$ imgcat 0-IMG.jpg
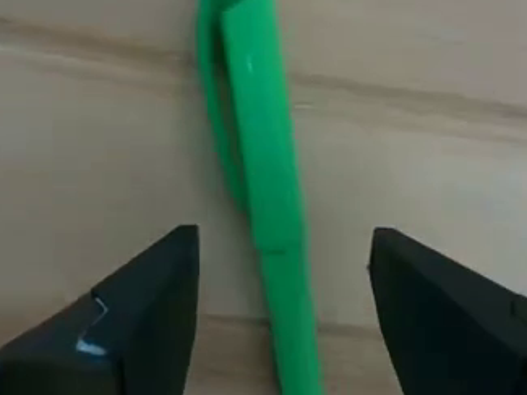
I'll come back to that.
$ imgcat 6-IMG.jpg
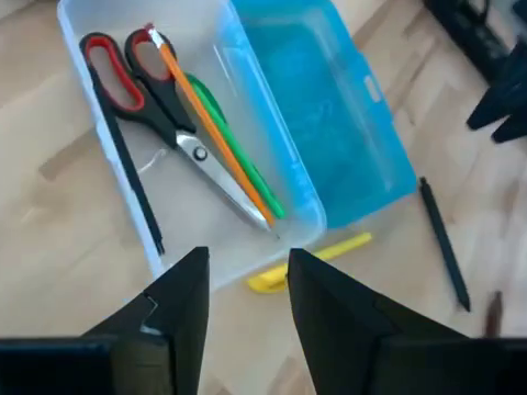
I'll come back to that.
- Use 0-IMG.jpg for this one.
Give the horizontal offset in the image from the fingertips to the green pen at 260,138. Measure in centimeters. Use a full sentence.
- Lining my fingers up with the green pen at 260,138 takes a sideways move of 0.6 centimetres to the left.
